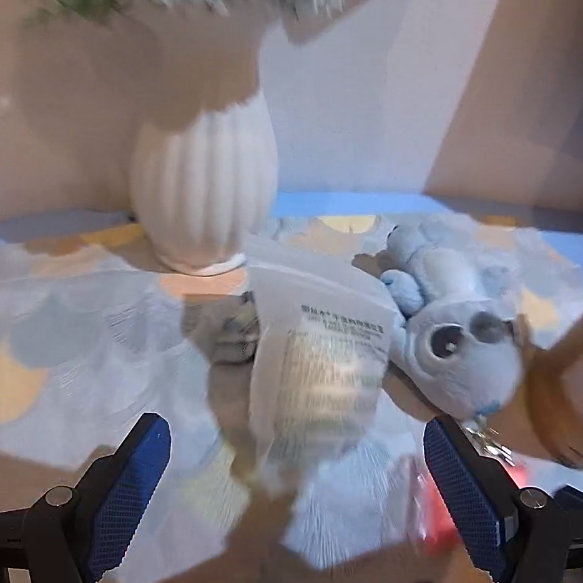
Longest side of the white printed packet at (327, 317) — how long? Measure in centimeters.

around 9.2 cm

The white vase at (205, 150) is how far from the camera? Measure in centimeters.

Somewhere near 17.5 cm.

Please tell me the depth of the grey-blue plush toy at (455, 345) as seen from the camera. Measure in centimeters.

Roughly 17.9 cm from the viewpoint.

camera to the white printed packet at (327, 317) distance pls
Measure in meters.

Depth: 0.156 m.

